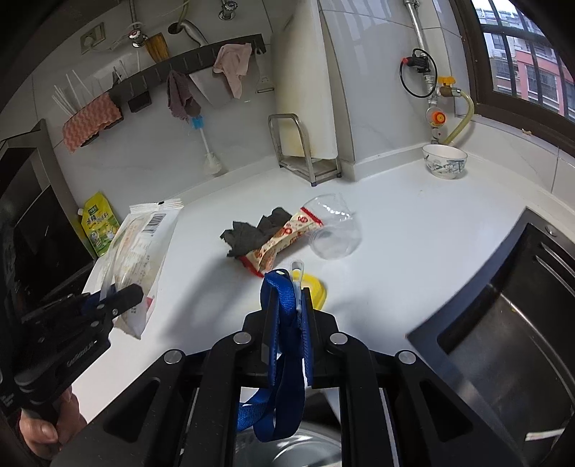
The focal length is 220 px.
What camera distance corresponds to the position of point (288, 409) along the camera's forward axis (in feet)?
0.272

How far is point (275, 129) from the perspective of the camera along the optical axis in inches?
22.45

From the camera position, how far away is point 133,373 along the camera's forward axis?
0.201m

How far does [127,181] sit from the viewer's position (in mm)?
499

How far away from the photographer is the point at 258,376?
0.065 metres

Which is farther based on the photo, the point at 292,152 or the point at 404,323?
the point at 292,152

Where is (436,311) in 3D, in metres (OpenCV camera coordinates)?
(0.159, 0.071, 0.192)

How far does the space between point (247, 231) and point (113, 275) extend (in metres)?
0.224

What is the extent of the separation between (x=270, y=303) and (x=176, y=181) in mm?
599

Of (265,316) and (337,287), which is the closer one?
(265,316)

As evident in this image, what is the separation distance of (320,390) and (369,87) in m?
0.530

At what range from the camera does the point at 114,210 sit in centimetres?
52.0

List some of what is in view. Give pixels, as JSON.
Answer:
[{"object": "blue strap", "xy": [280, 352]}]

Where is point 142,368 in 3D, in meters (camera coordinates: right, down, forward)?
(-0.189, 0.159, 0.206)

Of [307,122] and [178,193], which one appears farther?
[178,193]

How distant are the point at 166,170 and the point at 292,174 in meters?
0.364

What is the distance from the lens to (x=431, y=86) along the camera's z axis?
0.360 meters

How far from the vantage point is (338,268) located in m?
0.279
